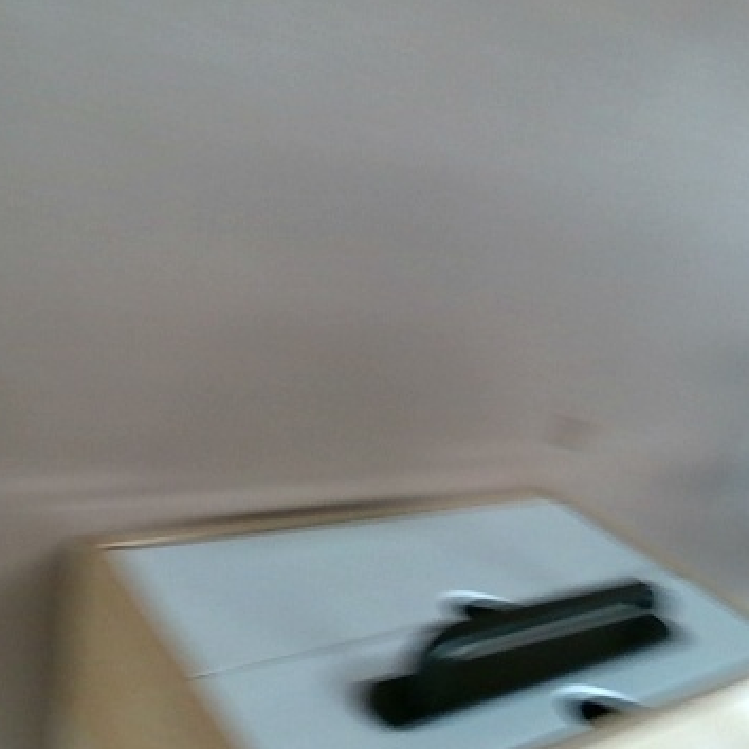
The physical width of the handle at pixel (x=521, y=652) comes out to 3.6 centimetres.
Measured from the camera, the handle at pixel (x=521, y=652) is 35.5 centimetres away.
